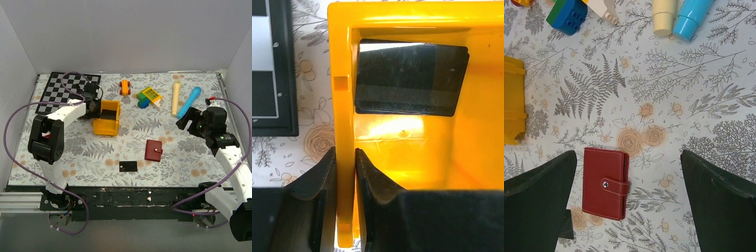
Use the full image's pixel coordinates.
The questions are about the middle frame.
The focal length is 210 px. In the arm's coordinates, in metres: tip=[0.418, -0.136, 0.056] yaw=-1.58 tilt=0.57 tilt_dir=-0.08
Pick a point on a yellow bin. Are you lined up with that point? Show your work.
Yellow bin: at (343, 63)
Where the gripper would land: (346, 152)
Error right in the image ≈ -0.004 m
Error up in the image ≈ 0.062 m
Image right, in the arm's axes = (cos(yaw), sin(yaw)) = (cos(-1.58), sin(-1.58)) = (-0.009, -1.000)
Image up, in the arm's axes = (-sin(yaw), cos(yaw)) = (1.000, -0.009)
Move = error right × image right + error up × image up = -0.004 × (-0.009, -1.000) + 0.062 × (1.000, -0.009) = (0.062, 0.003) m
Target = tip + move = (0.418, -0.136) + (0.062, 0.003) = (0.480, -0.133) m
Distance to move = √(0.062² + 0.003²) = 0.062 m
Lined up (within 0.02 m)? 0.062 ≥ 0.02, so no
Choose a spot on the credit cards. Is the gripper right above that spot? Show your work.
Credit cards: at (410, 79)
Where the gripper would land: (346, 152)
Error right in the image ≈ 0.051 m
Error up in the image ≈ 0.050 m
Image right, in the arm's axes = (cos(yaw), sin(yaw)) = (cos(-1.58), sin(-1.58)) = (-0.009, -1.000)
Image up, in the arm's axes = (-sin(yaw), cos(yaw)) = (1.000, -0.009)
Move = error right × image right + error up × image up = 0.051 × (-0.009, -1.000) + 0.050 × (1.000, -0.009) = (0.050, -0.051) m
Target = tip + move = (0.418, -0.136) + (0.050, -0.051) = (0.468, -0.187) m
Distance to move = √(0.050² + (-0.051)²) = 0.071 m
Lined up (within 0.02 m)? 0.071 ≥ 0.02, so no
